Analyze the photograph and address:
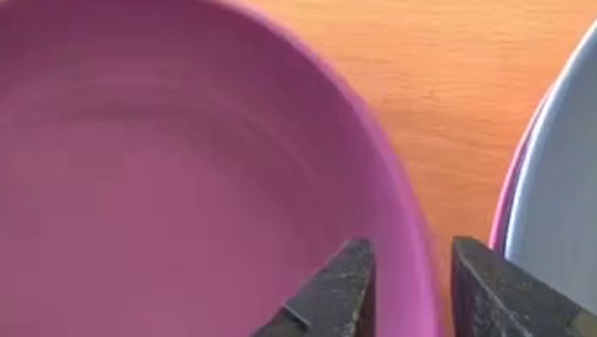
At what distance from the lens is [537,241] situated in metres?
0.110

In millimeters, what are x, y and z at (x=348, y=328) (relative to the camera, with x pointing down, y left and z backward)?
(19, -6, -68)

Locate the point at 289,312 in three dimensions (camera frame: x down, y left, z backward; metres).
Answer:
(0.018, 0.001, -0.074)

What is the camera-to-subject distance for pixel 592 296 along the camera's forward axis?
0.391 ft

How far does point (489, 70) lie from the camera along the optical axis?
0.172 meters

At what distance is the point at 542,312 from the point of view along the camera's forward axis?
2.77 inches

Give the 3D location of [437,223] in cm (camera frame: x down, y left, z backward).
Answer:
(1.6, -4.0, -16.5)

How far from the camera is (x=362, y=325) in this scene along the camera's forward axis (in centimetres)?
7.3

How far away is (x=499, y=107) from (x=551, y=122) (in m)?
0.062

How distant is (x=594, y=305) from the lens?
0.390 ft

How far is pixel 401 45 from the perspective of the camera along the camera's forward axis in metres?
0.181

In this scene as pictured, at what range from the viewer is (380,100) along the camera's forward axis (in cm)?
17.8

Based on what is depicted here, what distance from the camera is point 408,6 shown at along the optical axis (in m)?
0.183
